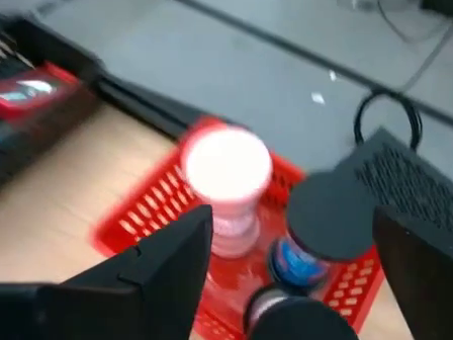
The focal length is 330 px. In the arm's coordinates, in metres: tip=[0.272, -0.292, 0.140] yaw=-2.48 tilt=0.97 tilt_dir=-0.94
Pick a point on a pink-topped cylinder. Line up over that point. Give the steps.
Pink-topped cylinder: pixel (227, 170)
Spot straight below the gripper: (269, 298)
Error right in the picture ~ -0.026 m
Error up in the picture ~ 0.045 m
Picture right, in the arm's axes = (cos(yaw), sin(yaw)) = (cos(-2.48), sin(-2.48)) = (-0.789, -0.614)
Picture up, in the arm's axes = (-sin(yaw), cos(yaw)) = (0.614, -0.789)
Move = error right * picture right + error up * picture up = -0.026 * (-0.789, -0.614) + 0.045 * (0.614, -0.789) = (0.048, -0.020) m
New position = tip + move = (0.272, -0.292) + (0.048, -0.020) = (0.320, -0.312) m
Length of the move = sqrt(0.048**2 + (-0.020)**2) = 0.052 m
Lined up before moving (within 0.02 m)? 0.052 >= 0.02, so no
